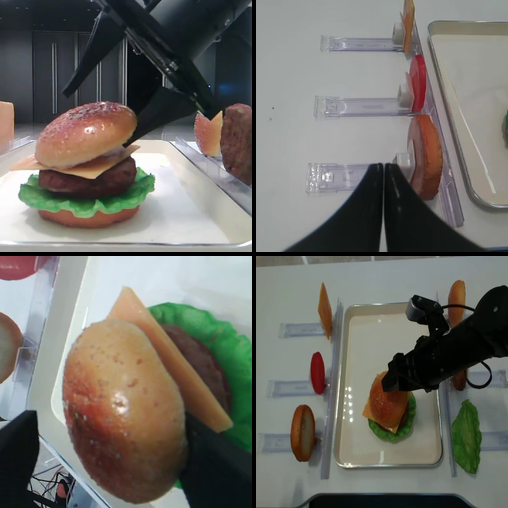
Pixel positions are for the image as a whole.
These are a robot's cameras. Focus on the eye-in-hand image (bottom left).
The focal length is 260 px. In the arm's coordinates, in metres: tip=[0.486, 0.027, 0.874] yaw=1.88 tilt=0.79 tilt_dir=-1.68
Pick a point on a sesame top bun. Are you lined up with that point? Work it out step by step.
Sesame top bun: at (119, 407)
Spot straight below the gripper: (103, 426)
Offset right in the image ≈ 0.024 m
Offset up in the image ≈ 0.016 m
Image right, in the arm's axes = (cos(yaw), sin(yaw)) = (cos(1.88), sin(1.88)) = (-0.304, 0.953)
Image up, in the arm's axes = (-sin(yaw), cos(yaw)) = (-0.953, -0.304)
Move = offset right × image right + offset up × image up = 0.024 × (-0.304, 0.953) + 0.016 × (-0.953, -0.304) = (-0.023, 0.018) m
New position = tip + move = (0.486, 0.027) + (-0.023, 0.018) = (0.463, 0.045) m
Length of the move = √((-0.023)² + 0.018²) = 0.029 m
Lined up (within 0.02 m)? 0.029 ≥ 0.02, so no
